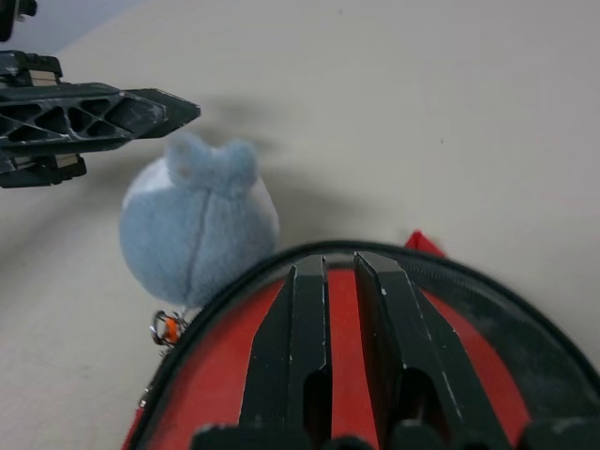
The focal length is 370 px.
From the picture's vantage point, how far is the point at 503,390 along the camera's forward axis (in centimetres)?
13.1

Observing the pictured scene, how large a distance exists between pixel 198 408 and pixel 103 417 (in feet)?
0.215

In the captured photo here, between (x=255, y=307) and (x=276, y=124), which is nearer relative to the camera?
(x=255, y=307)

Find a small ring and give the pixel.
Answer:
(165, 325)

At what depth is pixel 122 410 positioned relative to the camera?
16.7 centimetres

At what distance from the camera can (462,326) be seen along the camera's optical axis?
5.69 inches

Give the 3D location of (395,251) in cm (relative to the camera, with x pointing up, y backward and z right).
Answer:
(-1.2, -16.3, 4.4)

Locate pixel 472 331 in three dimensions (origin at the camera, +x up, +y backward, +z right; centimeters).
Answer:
(-4.2, -14.3, 6.9)

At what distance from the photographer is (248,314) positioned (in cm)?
14.8

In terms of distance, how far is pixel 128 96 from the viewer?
160 millimetres

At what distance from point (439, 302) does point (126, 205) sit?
137mm

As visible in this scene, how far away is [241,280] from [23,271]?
0.583ft

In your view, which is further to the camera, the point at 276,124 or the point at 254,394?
the point at 276,124

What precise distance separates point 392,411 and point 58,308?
0.214m

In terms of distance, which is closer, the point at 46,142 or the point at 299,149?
the point at 46,142

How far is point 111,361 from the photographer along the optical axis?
0.182 metres

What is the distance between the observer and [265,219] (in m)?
0.163

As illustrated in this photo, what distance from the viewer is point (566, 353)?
0.436ft
